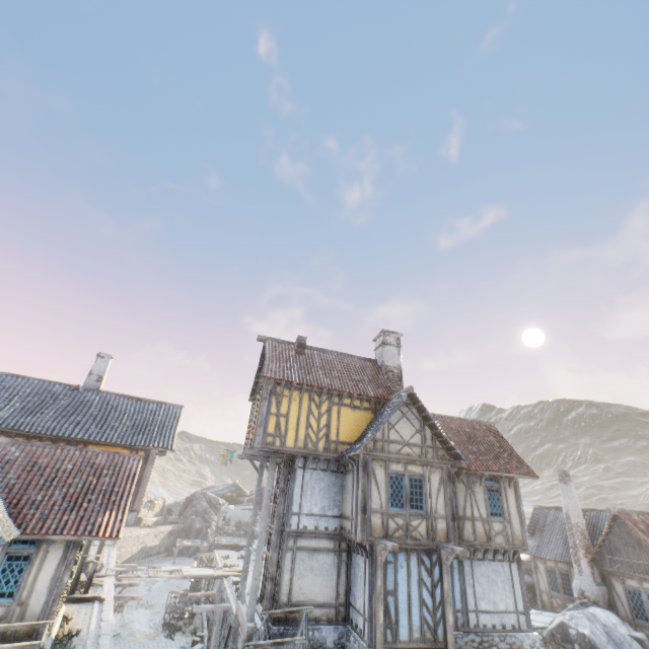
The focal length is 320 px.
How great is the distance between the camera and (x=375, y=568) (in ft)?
37.9

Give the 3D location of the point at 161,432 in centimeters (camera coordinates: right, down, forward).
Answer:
(-982, 652, 1958)

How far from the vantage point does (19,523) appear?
36.9ft

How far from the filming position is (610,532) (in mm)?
18016

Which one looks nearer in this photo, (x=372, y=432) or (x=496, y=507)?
(x=372, y=432)

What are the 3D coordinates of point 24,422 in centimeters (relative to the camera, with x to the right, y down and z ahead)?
(-1499, 490, 1623)

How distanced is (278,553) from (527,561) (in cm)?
2235

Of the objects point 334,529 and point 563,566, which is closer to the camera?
point 334,529

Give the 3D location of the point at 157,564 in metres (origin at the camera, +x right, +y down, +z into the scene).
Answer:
(-19.90, 28.62, 38.72)

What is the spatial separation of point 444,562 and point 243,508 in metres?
47.6

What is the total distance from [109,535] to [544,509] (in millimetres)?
28061

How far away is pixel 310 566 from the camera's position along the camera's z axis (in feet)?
43.1

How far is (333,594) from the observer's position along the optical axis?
12992 mm

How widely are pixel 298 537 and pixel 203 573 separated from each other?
13.0 m

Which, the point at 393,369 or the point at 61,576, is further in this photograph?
the point at 393,369

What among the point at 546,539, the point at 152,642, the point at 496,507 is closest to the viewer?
the point at 496,507

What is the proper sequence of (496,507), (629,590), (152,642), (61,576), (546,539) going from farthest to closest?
(546,539), (152,642), (629,590), (496,507), (61,576)

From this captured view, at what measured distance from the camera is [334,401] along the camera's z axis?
15859 millimetres

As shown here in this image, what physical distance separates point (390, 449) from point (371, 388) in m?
3.62

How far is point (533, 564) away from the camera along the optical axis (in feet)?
73.0

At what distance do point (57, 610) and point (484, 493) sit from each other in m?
17.4

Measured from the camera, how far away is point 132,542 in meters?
37.1

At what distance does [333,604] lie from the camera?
12.8 metres
